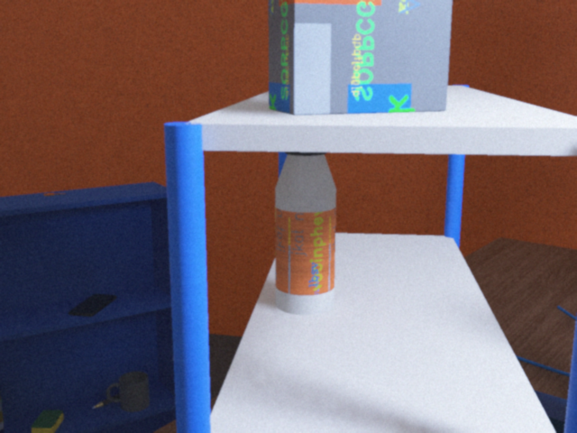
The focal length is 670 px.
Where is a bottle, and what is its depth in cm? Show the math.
Position in the image: (305, 234)
Edge pixels: (275, 233), (334, 233)
Apparent span = 334 - 275 = 59 px
Physical span: about 4.3 cm
Depth = focal length * physical span / apparent span = 670 * 4.3 / 59 = 48.8 cm
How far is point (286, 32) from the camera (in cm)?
32.1
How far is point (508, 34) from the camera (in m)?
2.639
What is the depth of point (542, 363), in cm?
78.2
